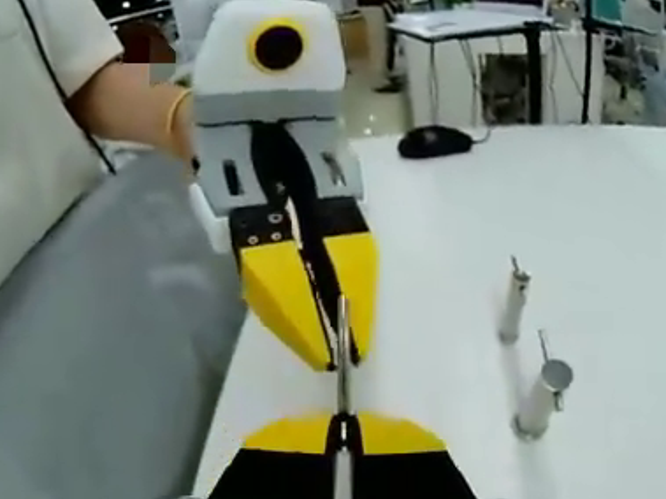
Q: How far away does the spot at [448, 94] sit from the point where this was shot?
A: 70.3 inches
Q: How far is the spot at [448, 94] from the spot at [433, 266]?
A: 69.2 inches
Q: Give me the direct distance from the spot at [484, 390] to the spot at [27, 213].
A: 14.2 inches
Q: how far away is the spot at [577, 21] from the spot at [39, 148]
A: 94.1 inches
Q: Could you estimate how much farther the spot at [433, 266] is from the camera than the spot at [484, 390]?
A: 4.2 inches
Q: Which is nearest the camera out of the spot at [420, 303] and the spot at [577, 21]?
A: the spot at [420, 303]
